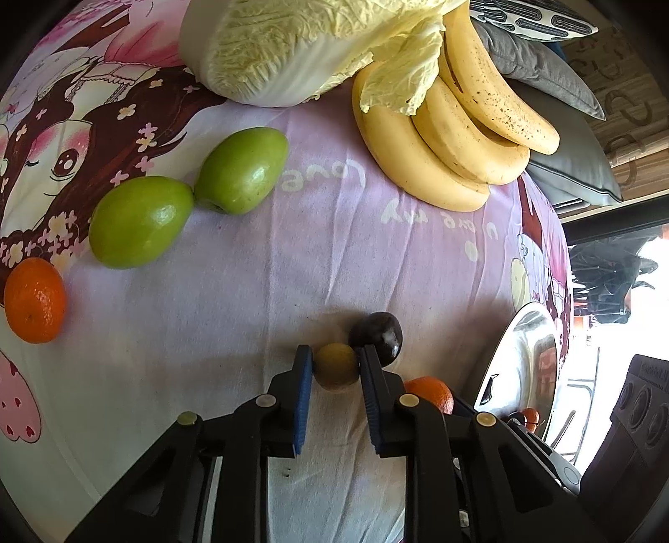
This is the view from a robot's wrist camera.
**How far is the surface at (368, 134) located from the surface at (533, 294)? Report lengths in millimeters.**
The distance is about 274 mm.

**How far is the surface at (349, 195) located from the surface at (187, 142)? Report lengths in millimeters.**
The distance is about 104 mm.

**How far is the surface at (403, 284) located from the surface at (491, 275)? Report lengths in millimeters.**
The distance is about 106 mm.

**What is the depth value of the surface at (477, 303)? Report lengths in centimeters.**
Somewhere near 18.9 cm.

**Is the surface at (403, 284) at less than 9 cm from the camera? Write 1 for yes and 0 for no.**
0

